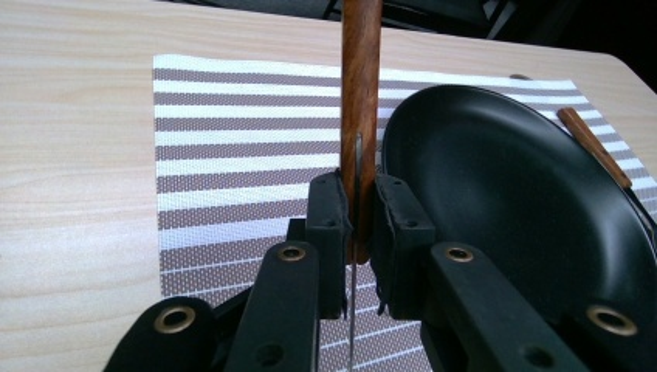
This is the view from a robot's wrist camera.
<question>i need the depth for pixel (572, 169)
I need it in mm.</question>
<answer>about 275mm</answer>
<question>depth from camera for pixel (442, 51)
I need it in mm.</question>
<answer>about 357mm</answer>
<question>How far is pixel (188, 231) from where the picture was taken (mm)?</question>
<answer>about 181mm</answer>
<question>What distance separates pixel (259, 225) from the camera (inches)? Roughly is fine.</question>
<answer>about 8in</answer>
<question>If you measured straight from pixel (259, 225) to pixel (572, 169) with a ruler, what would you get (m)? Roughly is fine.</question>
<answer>about 0.26m</answer>
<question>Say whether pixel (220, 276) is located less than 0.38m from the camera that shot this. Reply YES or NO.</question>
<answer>YES</answer>
